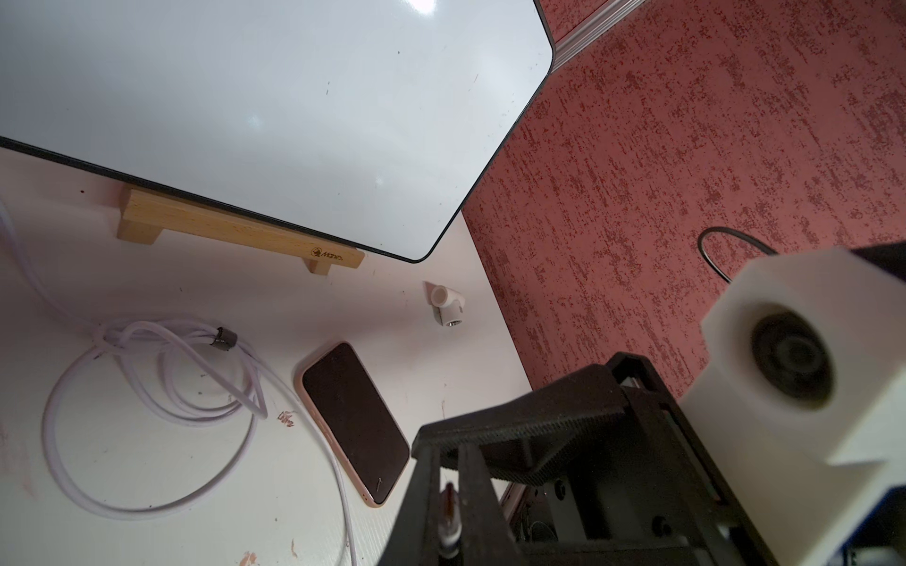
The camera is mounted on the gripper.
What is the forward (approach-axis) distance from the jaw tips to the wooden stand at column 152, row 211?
~0.144 metres
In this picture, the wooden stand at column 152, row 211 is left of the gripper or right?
left
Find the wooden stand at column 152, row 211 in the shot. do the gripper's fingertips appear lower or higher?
lower
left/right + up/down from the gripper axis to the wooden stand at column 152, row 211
left: 0.196 metres; up: 0.032 metres
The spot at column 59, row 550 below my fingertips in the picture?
yes
